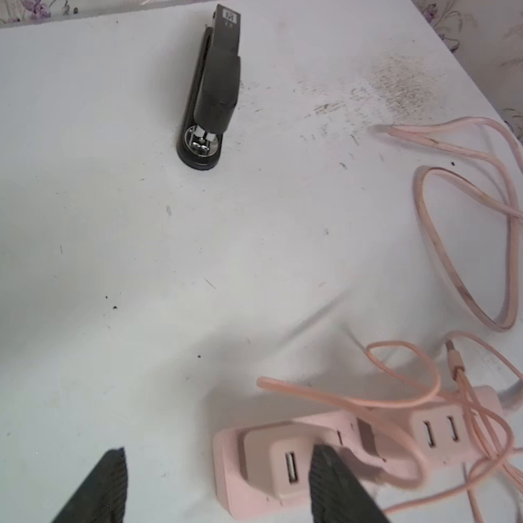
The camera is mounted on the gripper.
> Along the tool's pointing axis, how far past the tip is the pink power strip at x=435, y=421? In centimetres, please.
7.7 centimetres
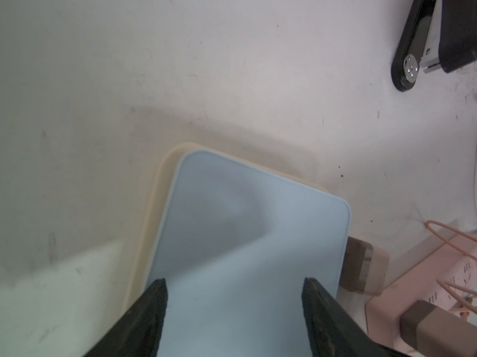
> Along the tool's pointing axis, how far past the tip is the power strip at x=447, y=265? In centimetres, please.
10.2 centimetres
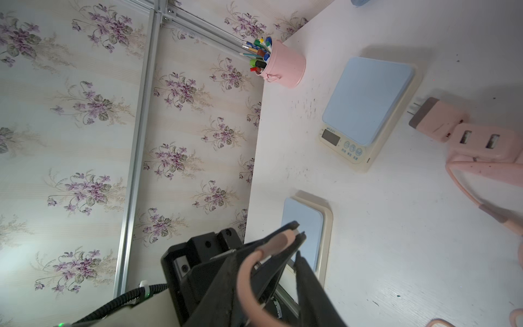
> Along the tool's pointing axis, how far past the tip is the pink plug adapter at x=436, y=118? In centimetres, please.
17.7 centimetres
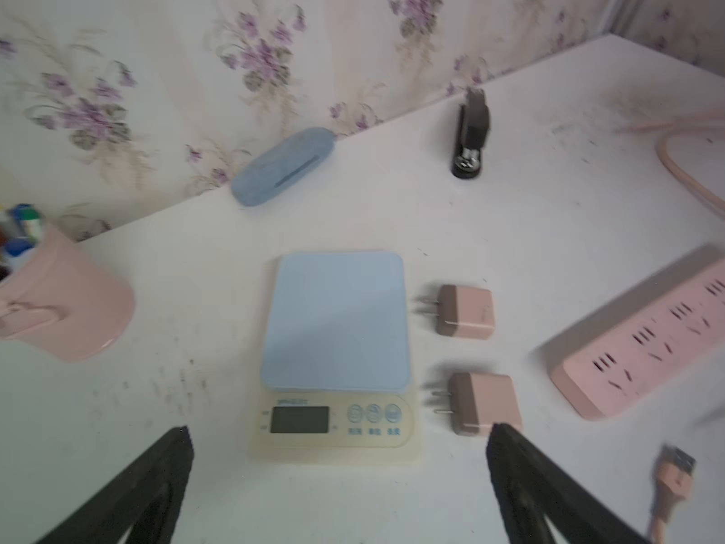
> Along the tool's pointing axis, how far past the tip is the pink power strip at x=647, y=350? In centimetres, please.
12.4 centimetres
